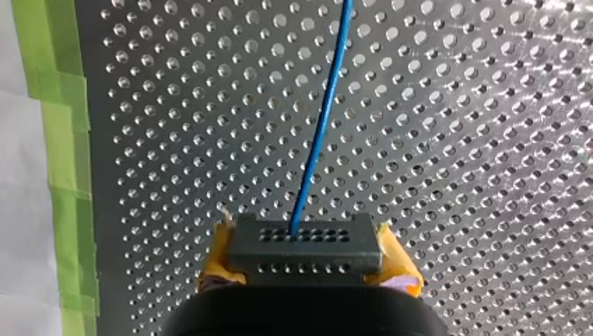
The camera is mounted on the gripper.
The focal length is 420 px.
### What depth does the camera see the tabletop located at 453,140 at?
Its depth is about 32.6 centimetres.

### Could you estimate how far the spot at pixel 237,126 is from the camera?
Its depth is about 34.0 centimetres.

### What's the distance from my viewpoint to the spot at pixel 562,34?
Around 28.6 centimetres.

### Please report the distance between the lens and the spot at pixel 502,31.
About 29.0 centimetres.

